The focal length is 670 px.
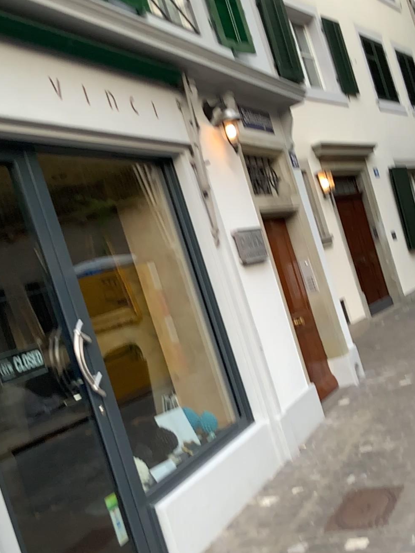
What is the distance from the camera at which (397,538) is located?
310 centimetres

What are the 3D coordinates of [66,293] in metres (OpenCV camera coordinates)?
(-0.73, 0.09, 3.52)

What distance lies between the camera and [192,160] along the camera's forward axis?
4.85 metres

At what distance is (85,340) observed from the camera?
11.6 ft

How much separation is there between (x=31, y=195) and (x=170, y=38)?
176cm

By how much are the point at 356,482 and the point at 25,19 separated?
315 cm

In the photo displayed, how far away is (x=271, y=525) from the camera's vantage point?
372 cm

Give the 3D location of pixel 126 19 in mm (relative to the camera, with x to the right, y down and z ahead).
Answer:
(-492, -1565, 4170)

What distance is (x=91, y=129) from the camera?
3870 millimetres

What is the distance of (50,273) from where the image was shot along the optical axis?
352 centimetres

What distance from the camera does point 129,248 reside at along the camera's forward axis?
5.02m

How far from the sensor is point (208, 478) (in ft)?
13.1

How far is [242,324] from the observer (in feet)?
16.1

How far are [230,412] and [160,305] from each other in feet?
3.06

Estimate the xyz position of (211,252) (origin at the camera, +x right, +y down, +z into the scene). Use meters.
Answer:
(0.03, -0.18, 4.88)

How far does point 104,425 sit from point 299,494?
1366 mm
